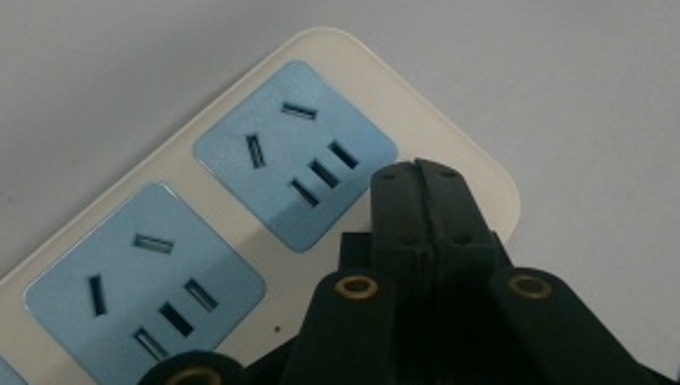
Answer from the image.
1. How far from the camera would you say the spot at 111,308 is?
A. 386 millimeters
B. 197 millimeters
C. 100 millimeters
C. 100 millimeters
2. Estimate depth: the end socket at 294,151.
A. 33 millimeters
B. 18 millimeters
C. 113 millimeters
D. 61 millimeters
C. 113 millimeters
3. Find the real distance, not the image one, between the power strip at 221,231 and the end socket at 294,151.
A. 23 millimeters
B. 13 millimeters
A. 23 millimeters
